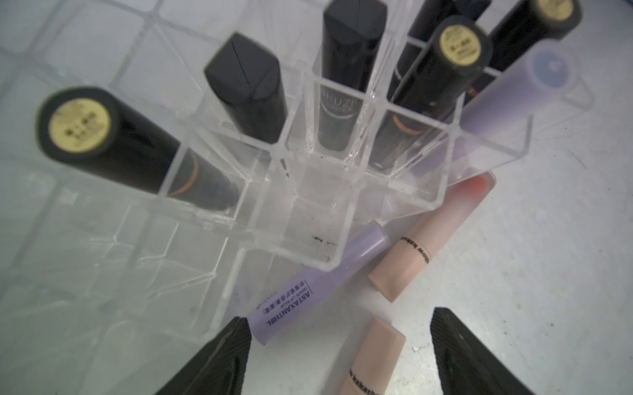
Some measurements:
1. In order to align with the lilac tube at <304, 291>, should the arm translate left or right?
Left
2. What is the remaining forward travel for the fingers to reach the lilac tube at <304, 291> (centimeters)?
1.7 centimetres
